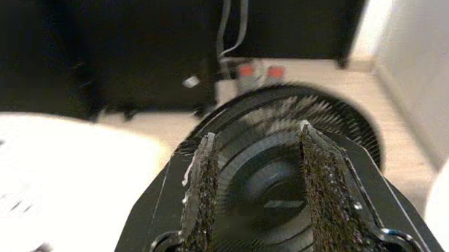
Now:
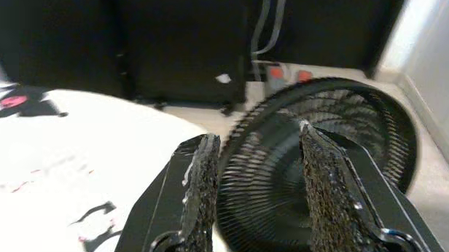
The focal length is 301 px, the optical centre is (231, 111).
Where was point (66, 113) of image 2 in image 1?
[3, 142]
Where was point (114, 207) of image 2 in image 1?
[49, 250]
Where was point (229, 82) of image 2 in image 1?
[198, 85]
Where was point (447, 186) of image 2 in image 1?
[422, 172]
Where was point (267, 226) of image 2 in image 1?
[232, 243]
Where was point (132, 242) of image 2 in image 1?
on the gripper
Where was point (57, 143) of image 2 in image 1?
out of view
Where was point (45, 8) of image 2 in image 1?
out of view
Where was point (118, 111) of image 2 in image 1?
[63, 134]
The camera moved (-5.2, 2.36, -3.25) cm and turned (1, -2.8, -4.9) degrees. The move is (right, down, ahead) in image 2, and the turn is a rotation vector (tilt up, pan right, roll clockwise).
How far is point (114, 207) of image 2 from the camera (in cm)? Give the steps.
In image 1: (49, 250)
Lens distortion: small
With the camera's turn undone = (49, 250) rotated by (-1, 2.8, 4.9) degrees = (56, 237)
Shift in x = 56 - 114 = -58 px
Pixels from centre = 56 - 231 = -175 px
Depth = (focal length * move right - pixels from centre * move ahead) / shift = (301 * (-5.2) - (-175) * (-3.25)) / (-58) = (-1565.2 - 568.75) / (-58) = -2133.95 / (-58) = 36.8 cm
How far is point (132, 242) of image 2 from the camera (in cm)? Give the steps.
In image 1: it moves with the camera, so can't triangulate
Depth by eye: about 6.2 cm
